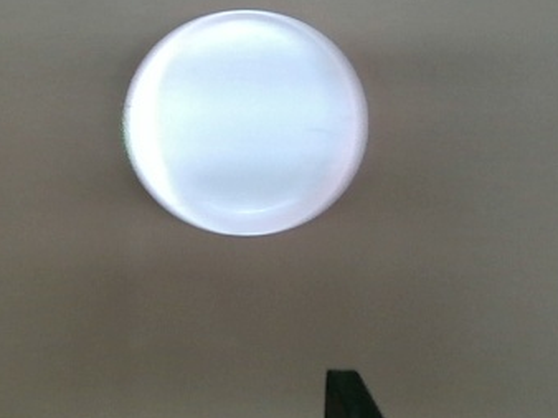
1. wrist camera vertical offset from the gripper's centerline to the plate at (x=248, y=123)
(Unit: cm)
4.1 centimetres up
2. What's the approach distance from the fingertips to the plate at (x=248, y=123) (cm)?
36.4 centimetres
3. How far should the hand move laterally to line up with the plate at (x=248, y=123) (cm)?
6.4 centimetres to the right
